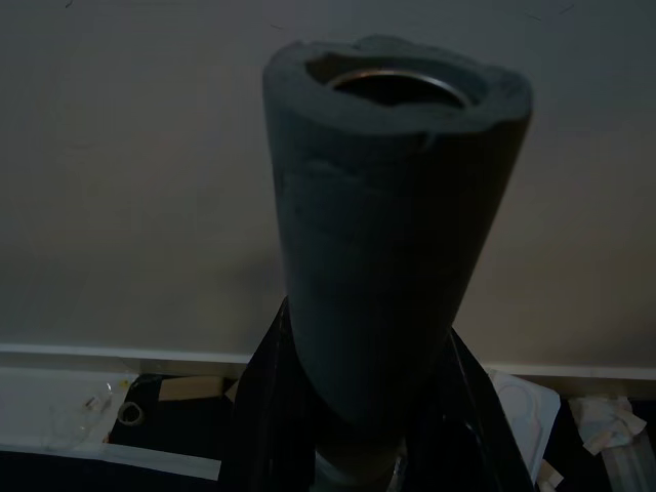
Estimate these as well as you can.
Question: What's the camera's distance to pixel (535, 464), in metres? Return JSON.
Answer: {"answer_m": 0.648}

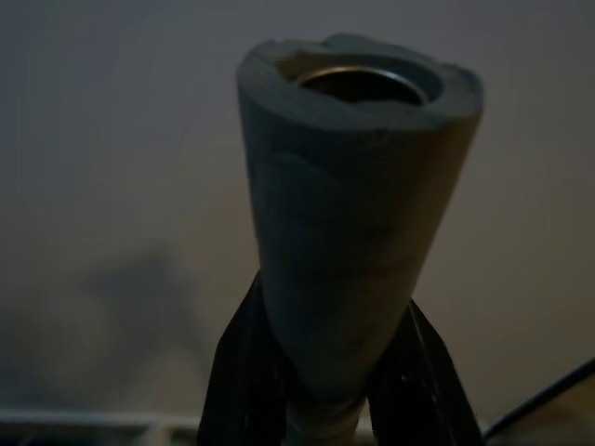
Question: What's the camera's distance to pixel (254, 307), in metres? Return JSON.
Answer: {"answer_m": 0.072}

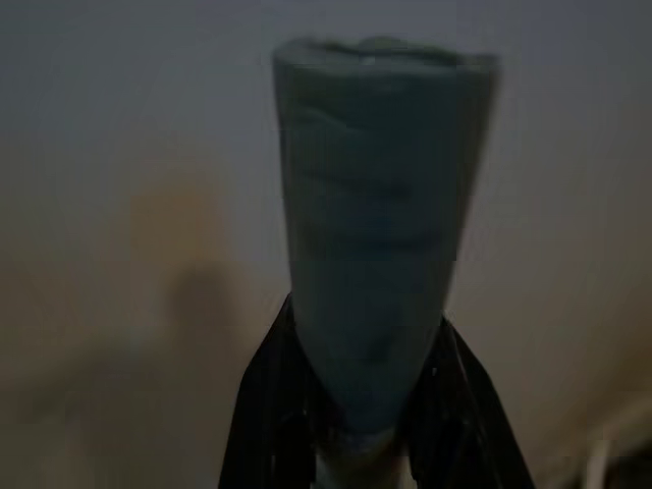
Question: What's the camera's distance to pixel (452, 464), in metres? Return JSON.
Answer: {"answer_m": 0.067}

